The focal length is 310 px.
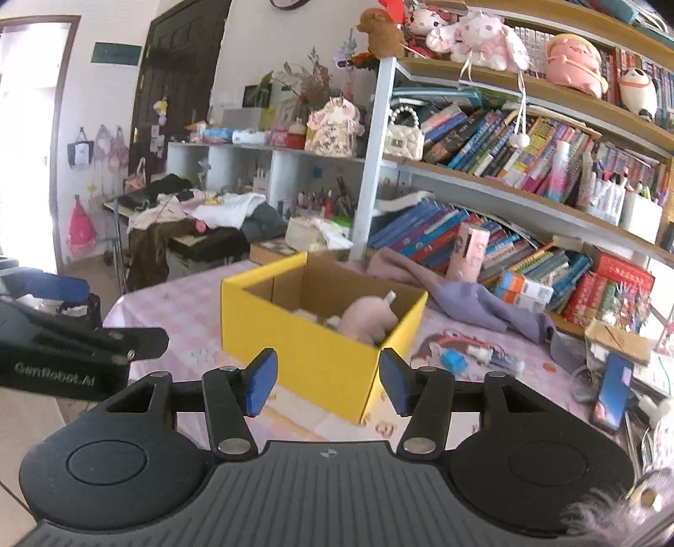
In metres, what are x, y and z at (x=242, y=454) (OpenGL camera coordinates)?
(-0.017, -0.035, -0.054)

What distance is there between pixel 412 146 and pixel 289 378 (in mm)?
654

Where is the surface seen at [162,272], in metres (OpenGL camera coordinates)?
(-0.517, 0.026, -0.895)

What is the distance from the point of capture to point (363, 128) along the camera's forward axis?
2.759 ft

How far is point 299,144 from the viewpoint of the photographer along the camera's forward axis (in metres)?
0.988

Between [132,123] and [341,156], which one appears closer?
[341,156]

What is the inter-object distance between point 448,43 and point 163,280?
1.086 m

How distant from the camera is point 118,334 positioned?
0.128 m

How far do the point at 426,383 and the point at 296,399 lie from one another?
33.7cm

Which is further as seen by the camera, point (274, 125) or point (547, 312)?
point (274, 125)

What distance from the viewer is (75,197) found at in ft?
6.125

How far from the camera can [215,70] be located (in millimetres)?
1417

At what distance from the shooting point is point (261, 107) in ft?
4.117

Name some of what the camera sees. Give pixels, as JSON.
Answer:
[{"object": "blue phone", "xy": [613, 389]}]

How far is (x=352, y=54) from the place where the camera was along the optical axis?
869 millimetres

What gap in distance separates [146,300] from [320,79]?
0.970 m

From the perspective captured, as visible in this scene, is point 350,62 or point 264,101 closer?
point 350,62

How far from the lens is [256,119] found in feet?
4.177
